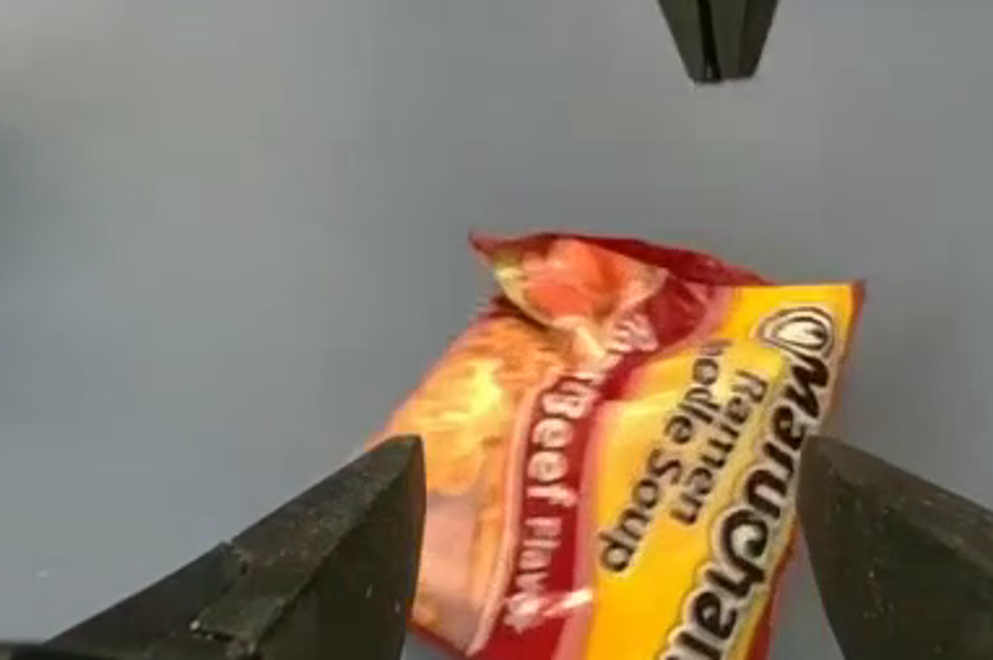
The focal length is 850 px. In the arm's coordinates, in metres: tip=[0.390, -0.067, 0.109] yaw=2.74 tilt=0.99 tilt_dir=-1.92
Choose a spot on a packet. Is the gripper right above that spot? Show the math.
Packet: at (619, 406)
Spot straight below the gripper: (621, 639)
Error right in the picture ~ 0.003 m
Error up in the picture ~ 0.045 m
Picture right, in the arm's axes = (cos(yaw), sin(yaw)) = (cos(2.74), sin(2.74)) = (-0.920, 0.391)
Picture up, in the arm's axes = (-sin(yaw), cos(yaw)) = (-0.391, -0.920)
Move = error right * picture right + error up * picture up = 0.003 * (-0.920, 0.391) + 0.045 * (-0.391, -0.920) = (-0.020, -0.040) m
New position = tip + move = (0.390, -0.067) + (-0.020, -0.040) = (0.370, -0.107) m
Length of the move = sqrt((-0.020)**2 + (-0.040)**2) = 0.045 m
Lined up (within 0.02 m)? 0.045 >= 0.02, so no
